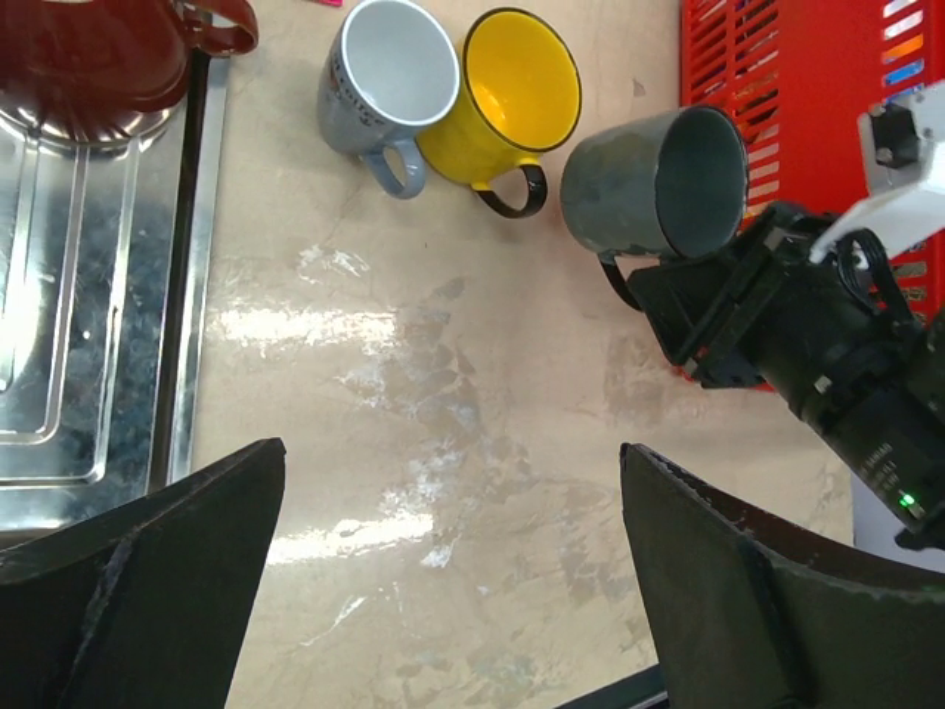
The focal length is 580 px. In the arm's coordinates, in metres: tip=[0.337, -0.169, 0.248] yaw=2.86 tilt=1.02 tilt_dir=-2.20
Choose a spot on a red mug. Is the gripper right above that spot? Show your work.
Red mug: at (93, 70)
Going straight down, the gripper lands at: (275, 426)
Gap right in the image ≈ -0.098 m
Gap up in the image ≈ 0.166 m
Image right, in the arm's axes = (cos(yaw), sin(yaw)) = (cos(2.86), sin(2.86)) = (-0.961, 0.278)
Image up, in the arm's axes = (-sin(yaw), cos(yaw)) = (-0.278, -0.961)
Move = gap right × image right + gap up × image up = -0.098 × (-0.961, 0.278) + 0.166 × (-0.278, -0.961) = (0.048, -0.187) m
Goal = tip + move = (0.337, -0.169) + (0.048, -0.187) = (0.385, -0.356) m
Length of the move = √(0.048² + (-0.187)²) = 0.193 m
Lined up (within 0.02 m)? 0.193 ≥ 0.02, so no
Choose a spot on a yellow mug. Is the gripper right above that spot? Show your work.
Yellow mug: at (517, 110)
Going straight down, the gripper lands at: (275, 426)
Gap right in the image ≈ 0.150 m
Gap up in the image ≈ 0.225 m
Image right, in the arm's axes = (cos(yaw), sin(yaw)) = (cos(2.86), sin(2.86)) = (-0.961, 0.278)
Image up, in the arm's axes = (-sin(yaw), cos(yaw)) = (-0.278, -0.961)
Move = gap right × image right + gap up × image up = 0.150 × (-0.961, 0.278) + 0.225 × (-0.278, -0.961) = (-0.207, -0.175) m
Goal = tip + move = (0.337, -0.169) + (-0.207, -0.175) = (0.130, -0.344) m
Length of the move = √((-0.207)² + (-0.175)²) = 0.271 m
Lined up (within 0.02 m)? 0.271 ≥ 0.02, so no
